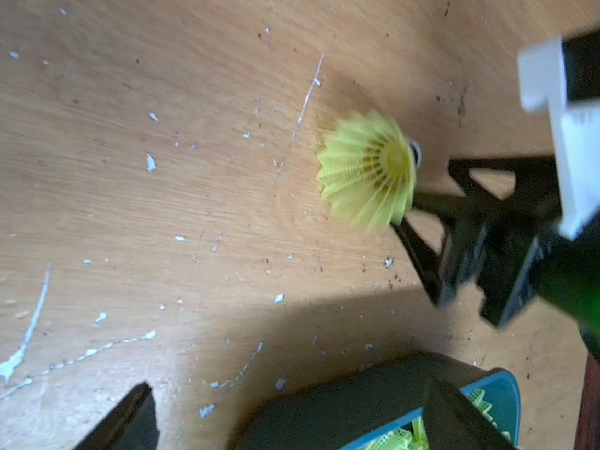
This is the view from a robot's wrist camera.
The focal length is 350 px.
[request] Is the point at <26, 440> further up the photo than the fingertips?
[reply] No.
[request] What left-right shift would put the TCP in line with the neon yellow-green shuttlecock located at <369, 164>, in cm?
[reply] About 6.1 centimetres right, I think.
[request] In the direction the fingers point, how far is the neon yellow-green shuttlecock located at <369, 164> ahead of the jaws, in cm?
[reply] 16.5 centimetres along the approach axis.
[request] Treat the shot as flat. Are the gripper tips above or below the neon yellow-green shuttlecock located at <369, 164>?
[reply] The gripper tips appear below the neon yellow-green shuttlecock located at <369, 164> in the shot.
